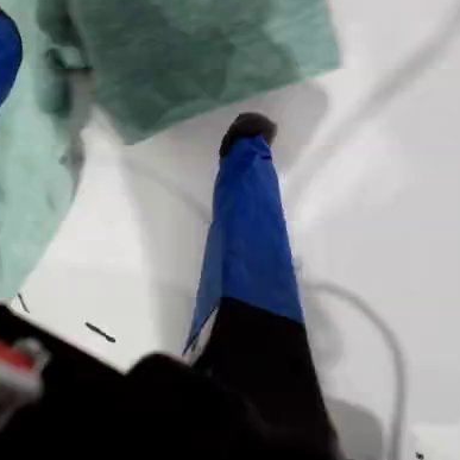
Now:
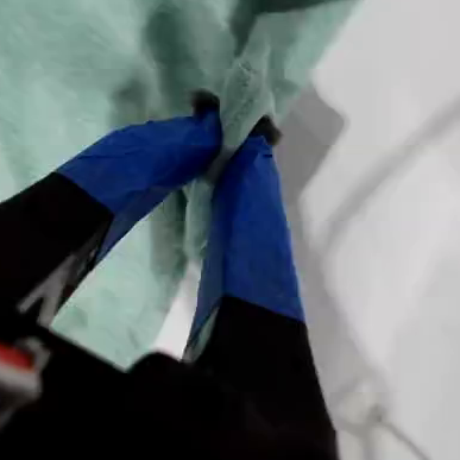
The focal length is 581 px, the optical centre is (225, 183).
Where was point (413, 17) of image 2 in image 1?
out of view
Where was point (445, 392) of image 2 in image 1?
[361, 245]
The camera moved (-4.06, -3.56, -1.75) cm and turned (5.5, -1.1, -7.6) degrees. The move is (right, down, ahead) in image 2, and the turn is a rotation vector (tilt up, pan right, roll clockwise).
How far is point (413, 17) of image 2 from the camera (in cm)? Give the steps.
Match in image 1: out of view, so can't triangulate
Depth ~ 21.8 cm
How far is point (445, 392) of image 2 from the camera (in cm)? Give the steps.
Match in image 1: (361, 245)
Lens distortion: small
Without the rotation = (361, 245) rotated by (-5.5, 1.1, 7.6) degrees = (362, 321)
Shift in x = 362 - 445 = -83 px
Pixels from centre = 362 - 225 = 137 px
Depth = (focal length * move right - pixels from centre * move ahead) / shift = (581 * (-4.06) - 137 * (-1.75)) / (-83) = (-2358.86 - (-239.75)) / (-83) = -2119.11 / (-83) = 25.5 cm
